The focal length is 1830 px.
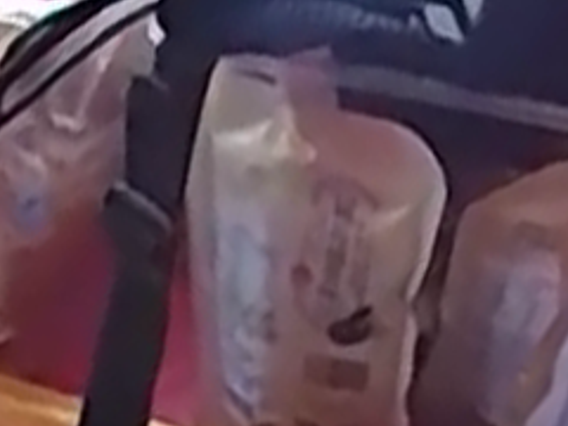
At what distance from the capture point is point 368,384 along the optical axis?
0.579 metres

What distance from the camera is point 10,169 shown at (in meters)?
0.610

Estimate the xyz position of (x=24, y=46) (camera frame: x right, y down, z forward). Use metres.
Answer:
(-0.078, -0.050, 0.552)

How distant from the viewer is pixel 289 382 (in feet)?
1.915

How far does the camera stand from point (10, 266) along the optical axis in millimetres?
629

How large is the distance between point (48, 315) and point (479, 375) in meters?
0.159

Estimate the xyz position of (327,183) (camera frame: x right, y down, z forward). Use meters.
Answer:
(0.013, -0.009, 0.562)

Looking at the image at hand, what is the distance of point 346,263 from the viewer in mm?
563

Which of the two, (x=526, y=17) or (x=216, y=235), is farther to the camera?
(x=216, y=235)

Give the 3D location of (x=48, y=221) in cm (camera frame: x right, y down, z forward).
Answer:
(-8.1, 0.3, 62.9)

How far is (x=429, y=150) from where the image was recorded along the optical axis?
53.8cm

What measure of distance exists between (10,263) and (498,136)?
18.3 cm

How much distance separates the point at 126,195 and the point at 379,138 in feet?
0.253

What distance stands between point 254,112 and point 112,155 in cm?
8.6

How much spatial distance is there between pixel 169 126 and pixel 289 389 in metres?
0.103

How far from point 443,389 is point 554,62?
129mm

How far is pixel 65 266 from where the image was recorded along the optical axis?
64.7 cm

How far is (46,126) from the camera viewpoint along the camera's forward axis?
0.608 m

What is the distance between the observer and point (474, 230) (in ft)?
1.873

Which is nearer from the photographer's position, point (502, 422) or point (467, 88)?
point (467, 88)
